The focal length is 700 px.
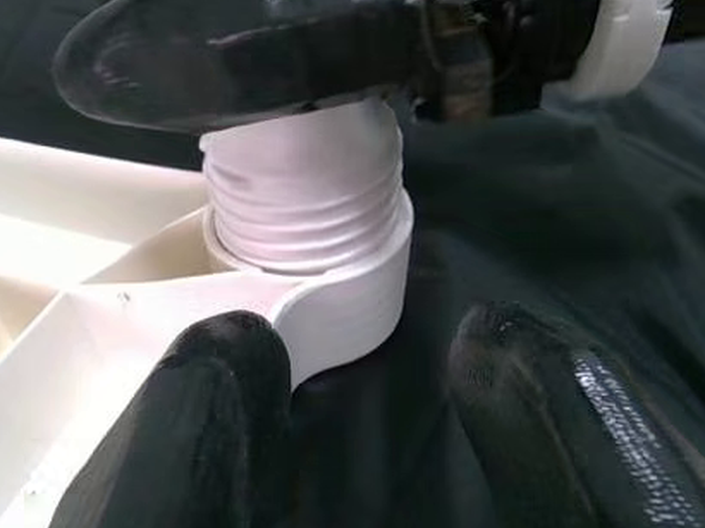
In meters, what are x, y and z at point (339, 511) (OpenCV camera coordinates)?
(-0.003, 0.053, 0.146)

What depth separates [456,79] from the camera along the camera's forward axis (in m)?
0.12

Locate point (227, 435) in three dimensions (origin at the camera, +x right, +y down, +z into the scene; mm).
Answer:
(-12, 17, 67)

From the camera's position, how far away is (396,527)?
0.14m

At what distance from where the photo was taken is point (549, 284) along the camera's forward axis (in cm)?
19.7

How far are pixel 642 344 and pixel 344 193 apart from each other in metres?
0.09

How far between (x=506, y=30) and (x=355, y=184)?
4.5 centimetres

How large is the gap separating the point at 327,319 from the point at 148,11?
77 mm

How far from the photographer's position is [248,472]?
0.07 m

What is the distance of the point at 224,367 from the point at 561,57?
8.1 cm

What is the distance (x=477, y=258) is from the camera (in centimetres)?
20.1

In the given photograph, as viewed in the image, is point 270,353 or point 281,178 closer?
point 270,353

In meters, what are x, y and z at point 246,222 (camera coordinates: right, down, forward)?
(-0.023, -0.009, 0.149)

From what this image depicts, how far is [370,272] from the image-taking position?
155mm

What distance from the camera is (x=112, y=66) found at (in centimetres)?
10.7

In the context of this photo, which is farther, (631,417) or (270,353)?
(270,353)

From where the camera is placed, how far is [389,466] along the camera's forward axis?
154mm

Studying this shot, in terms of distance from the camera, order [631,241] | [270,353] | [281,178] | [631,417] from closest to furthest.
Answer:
1. [631,417]
2. [270,353]
3. [281,178]
4. [631,241]

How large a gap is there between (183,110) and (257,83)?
0.01 metres

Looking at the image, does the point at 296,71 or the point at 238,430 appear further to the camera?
the point at 296,71

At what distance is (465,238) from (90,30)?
12.7 centimetres

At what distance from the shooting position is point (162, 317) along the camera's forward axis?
0.15 m

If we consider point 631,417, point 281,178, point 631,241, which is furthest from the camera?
point 631,241
